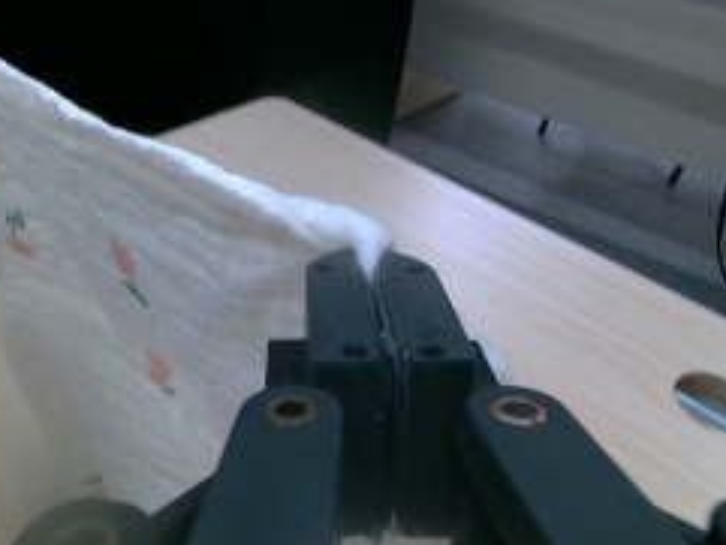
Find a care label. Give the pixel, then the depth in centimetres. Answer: I can't spot any care label.
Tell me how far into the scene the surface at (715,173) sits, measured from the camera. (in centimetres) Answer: Somewhere near 145.8 cm.
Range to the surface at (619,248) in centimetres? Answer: 163.6 cm.
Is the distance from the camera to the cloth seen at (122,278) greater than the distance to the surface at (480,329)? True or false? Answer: false
